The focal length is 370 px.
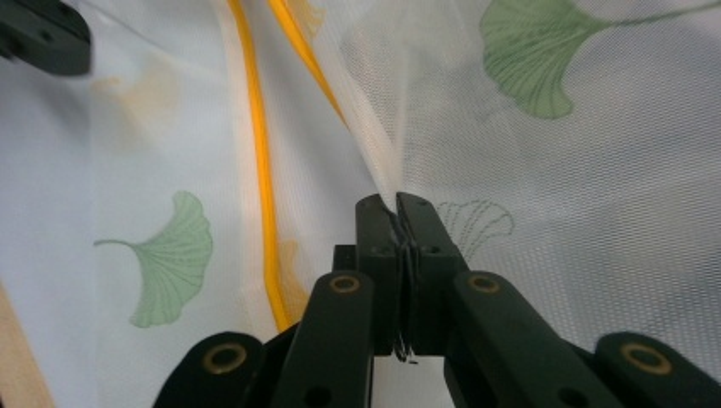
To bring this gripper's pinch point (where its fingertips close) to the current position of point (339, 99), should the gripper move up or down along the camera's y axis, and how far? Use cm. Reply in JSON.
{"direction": "up", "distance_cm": 5.4}

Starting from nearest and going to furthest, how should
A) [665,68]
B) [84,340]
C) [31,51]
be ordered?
1. [31,51]
2. [84,340]
3. [665,68]

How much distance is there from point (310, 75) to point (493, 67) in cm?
9.2

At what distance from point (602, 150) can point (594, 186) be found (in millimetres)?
18

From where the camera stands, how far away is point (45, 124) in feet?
0.603

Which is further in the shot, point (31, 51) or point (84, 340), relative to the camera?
point (84, 340)

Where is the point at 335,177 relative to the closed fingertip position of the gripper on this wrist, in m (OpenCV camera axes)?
(-0.020, -0.018, 0.057)

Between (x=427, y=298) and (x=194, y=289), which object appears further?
(x=194, y=289)

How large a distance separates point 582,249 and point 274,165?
142 millimetres

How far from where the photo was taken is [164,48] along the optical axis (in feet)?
0.644

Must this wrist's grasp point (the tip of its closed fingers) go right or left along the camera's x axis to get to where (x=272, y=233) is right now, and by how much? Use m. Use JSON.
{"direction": "left", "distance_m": 0.047}

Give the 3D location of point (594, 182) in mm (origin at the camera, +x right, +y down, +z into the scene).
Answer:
(106, -9, 166)

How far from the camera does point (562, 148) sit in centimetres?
17.2

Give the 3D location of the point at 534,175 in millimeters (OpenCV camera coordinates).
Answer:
(81, -13, 170)

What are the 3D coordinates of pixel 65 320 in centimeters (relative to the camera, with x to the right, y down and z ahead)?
(-12.5, 5.0, 15.6)

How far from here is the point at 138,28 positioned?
0.202 metres

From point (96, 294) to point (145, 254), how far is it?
2.8 centimetres

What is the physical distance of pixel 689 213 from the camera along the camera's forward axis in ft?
0.518

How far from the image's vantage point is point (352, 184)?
0.168 m

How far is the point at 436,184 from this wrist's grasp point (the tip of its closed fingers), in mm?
64

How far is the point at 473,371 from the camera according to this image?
0.066 m

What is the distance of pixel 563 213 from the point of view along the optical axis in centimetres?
16.4

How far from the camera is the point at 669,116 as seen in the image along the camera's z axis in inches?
6.76

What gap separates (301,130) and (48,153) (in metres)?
0.124

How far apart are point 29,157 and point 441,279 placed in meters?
0.208

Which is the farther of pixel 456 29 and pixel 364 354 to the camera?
pixel 456 29

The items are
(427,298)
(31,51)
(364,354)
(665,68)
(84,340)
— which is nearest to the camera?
(364,354)
